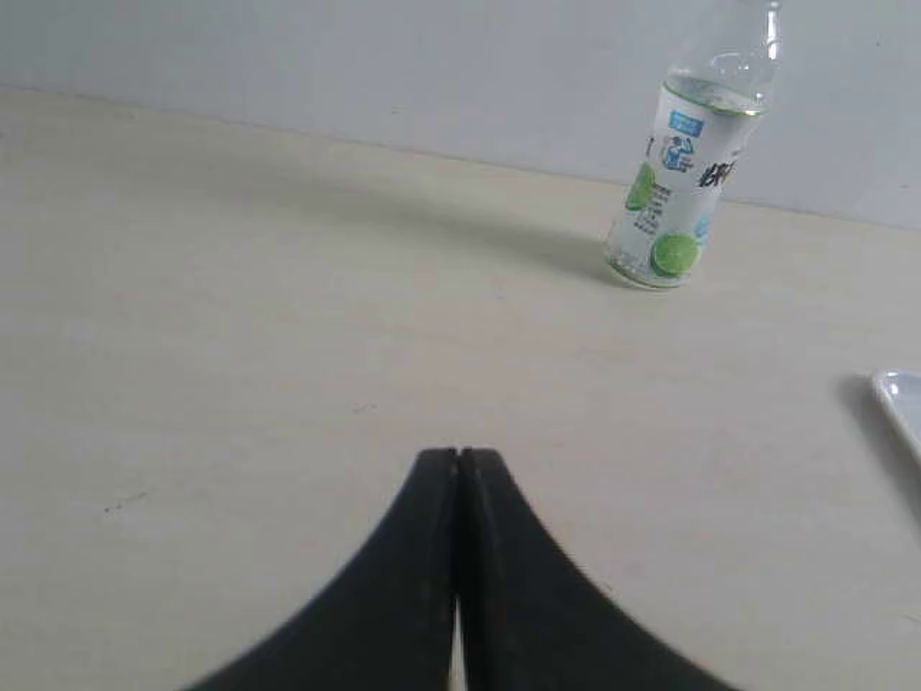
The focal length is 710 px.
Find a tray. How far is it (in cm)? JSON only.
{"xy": [903, 405], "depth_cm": 46.2}
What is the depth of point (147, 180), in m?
0.541
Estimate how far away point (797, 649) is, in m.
0.307
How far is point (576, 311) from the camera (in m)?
0.493
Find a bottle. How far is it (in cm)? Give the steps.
Position in the image: (684, 179)
Endpoints: (654, 117), (740, 156)
Size in the image = sqrt((740 - 654)^2 + (156 - 117)^2) = 94 px
True size ≈ 6.3 cm
Depth = focal length * true size / size in the image = 710 * 6.3 / 94 = 47.6 cm
